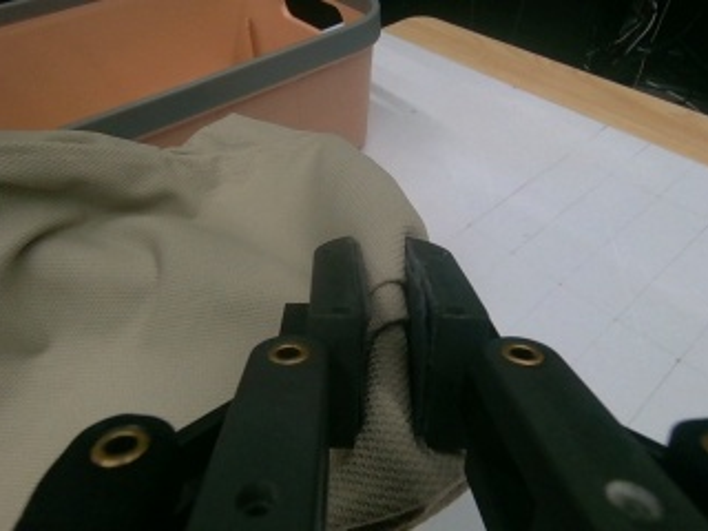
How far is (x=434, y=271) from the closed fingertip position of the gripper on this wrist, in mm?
23

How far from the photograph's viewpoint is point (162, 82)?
39.1 centimetres

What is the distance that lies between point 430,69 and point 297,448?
0.41m

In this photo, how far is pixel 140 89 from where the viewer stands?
384mm

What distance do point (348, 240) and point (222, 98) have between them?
15.7cm

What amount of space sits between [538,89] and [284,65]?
264mm

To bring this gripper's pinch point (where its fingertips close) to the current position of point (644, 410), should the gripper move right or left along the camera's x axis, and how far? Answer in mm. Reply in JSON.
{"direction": "right", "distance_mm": 116}

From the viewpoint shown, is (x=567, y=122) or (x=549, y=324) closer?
(x=549, y=324)

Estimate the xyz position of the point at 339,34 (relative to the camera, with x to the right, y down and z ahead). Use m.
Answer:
(-0.008, -0.123, 0.255)

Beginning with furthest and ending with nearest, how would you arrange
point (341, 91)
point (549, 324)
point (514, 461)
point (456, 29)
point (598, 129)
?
point (456, 29)
point (598, 129)
point (341, 91)
point (549, 324)
point (514, 461)

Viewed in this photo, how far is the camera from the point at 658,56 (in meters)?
1.60

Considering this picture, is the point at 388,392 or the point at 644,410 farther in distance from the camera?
the point at 644,410

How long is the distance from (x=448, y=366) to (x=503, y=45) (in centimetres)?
48.5

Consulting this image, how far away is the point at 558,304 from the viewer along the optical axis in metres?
0.24

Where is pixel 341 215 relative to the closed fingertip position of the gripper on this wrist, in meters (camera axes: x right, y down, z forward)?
(-0.009, -0.020, 0.020)

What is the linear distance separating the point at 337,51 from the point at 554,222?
0.16 m

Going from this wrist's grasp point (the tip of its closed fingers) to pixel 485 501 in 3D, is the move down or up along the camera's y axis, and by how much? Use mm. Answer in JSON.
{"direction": "down", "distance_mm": 27}

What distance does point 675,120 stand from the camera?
1.249 feet

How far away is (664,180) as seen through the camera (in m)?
0.30

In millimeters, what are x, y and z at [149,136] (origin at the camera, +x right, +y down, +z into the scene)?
(-96, -61, 221)

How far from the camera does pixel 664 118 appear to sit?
0.38 meters

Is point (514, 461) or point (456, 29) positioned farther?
point (456, 29)

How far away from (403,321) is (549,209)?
0.738 feet

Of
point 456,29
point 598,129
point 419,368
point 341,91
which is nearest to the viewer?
point 419,368

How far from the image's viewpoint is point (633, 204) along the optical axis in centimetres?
28.9

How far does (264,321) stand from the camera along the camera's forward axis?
13.3 cm

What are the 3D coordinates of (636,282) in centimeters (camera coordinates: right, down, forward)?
(14.4, 0.8, 24.9)
